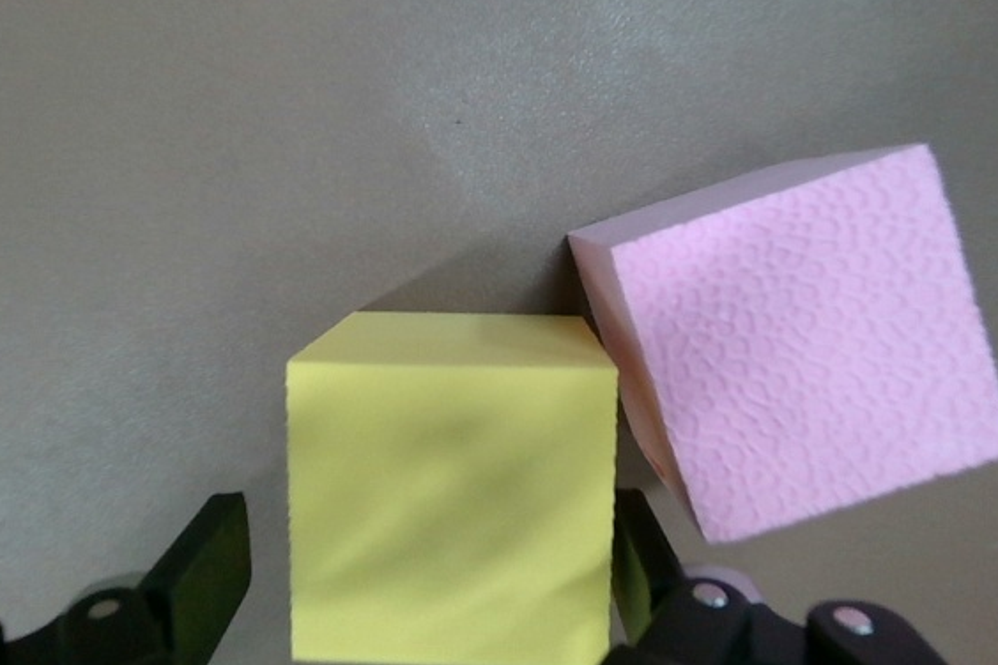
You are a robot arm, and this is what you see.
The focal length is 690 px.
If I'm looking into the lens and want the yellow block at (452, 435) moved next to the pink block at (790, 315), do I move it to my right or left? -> Left
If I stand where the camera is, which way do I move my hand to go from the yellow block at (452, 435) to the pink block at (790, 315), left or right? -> Right
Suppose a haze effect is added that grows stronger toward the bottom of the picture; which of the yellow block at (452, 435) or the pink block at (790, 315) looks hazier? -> The yellow block
